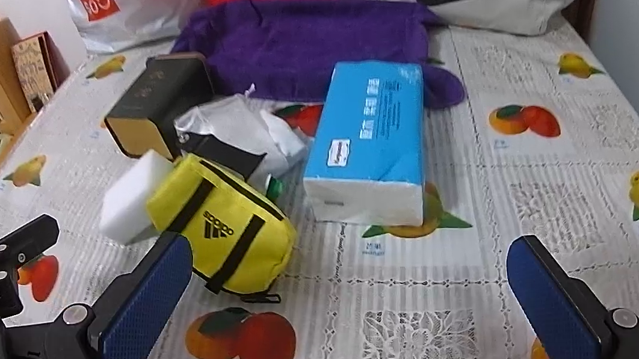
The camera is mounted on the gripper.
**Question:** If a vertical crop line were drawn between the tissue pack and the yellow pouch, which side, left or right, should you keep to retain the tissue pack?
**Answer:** right

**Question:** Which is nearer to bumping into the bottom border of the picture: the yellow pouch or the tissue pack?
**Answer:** the yellow pouch

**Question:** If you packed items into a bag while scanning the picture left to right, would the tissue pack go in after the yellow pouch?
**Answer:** yes

